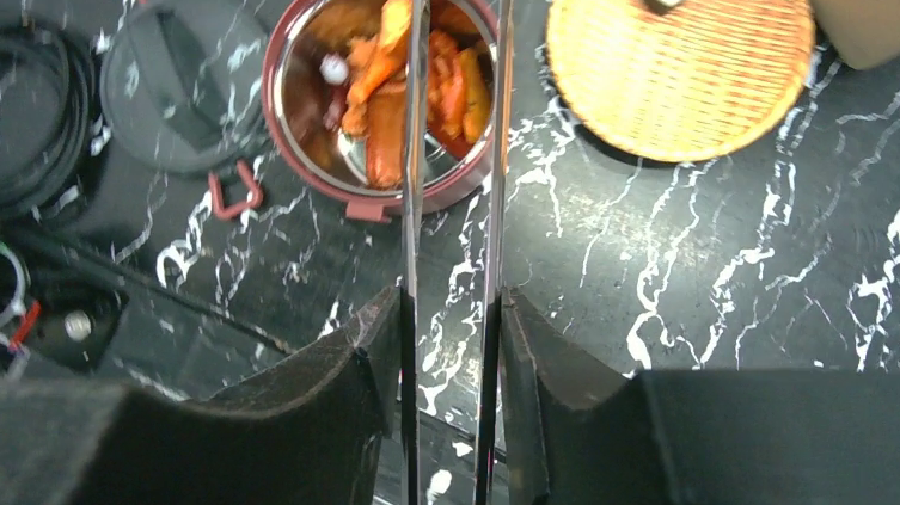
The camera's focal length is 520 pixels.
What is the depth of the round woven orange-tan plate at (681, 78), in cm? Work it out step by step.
Actual size ≈ 17.6 cm
Edge pixels: (548, 54), (810, 54)
Size in the image = 810 - 548 = 262 px
Depth = focal length × actual size / size in the image = 520 × 17.6 / 262 = 34.9 cm
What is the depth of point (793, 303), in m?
0.361
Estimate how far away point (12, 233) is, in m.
0.413
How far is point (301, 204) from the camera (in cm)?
39.4
